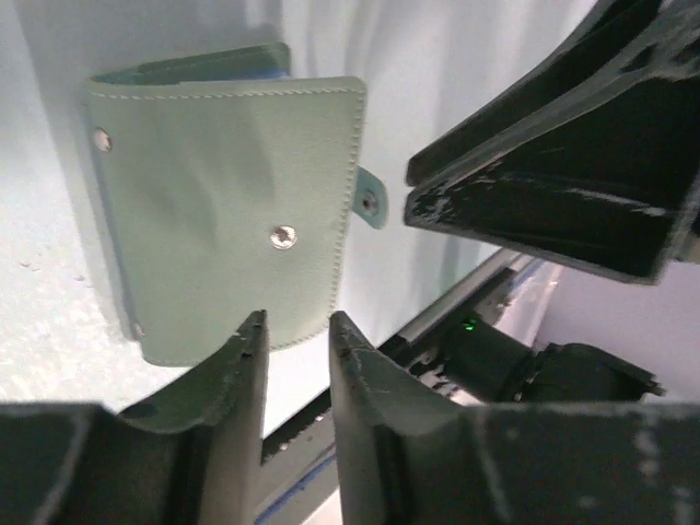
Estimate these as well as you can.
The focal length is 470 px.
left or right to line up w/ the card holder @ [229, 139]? left
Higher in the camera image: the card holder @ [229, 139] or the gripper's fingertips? the card holder @ [229, 139]
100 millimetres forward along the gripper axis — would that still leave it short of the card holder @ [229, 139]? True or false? false
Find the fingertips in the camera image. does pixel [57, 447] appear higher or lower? lower
